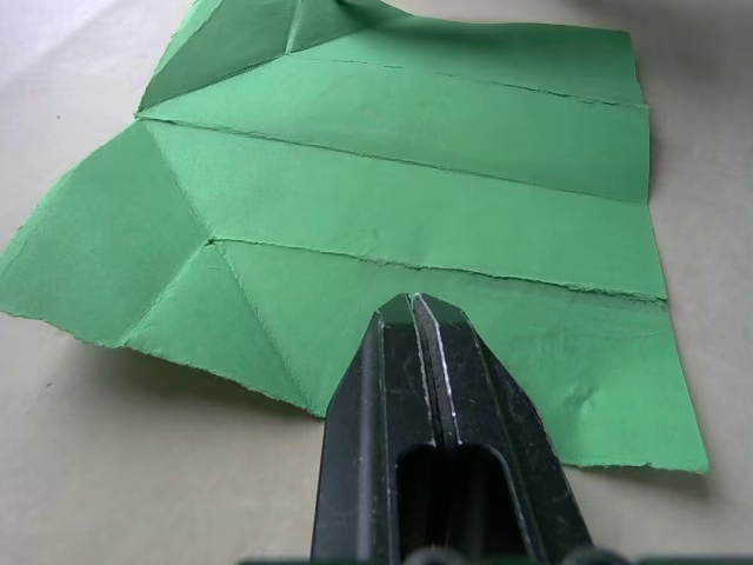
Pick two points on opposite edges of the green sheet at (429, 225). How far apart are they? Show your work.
True span ~ 15.9 cm
Edges: (63, 178), (658, 256)
Span in pixels = sqrt((658 - 63)**2 + (256 - 178)**2) = 600 px
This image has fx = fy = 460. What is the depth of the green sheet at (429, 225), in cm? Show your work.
Depth = focal length * true span / span in pixels = 460 * 15.9 / 600 = 12.2 cm
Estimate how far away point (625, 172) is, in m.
0.138
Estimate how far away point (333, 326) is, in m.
0.102
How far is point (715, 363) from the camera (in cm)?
10.5
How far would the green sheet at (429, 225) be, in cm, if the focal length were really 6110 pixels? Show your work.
Depth = focal length * true span / span in pixels = 6110 * 15.9 / 600 = 161.9 cm
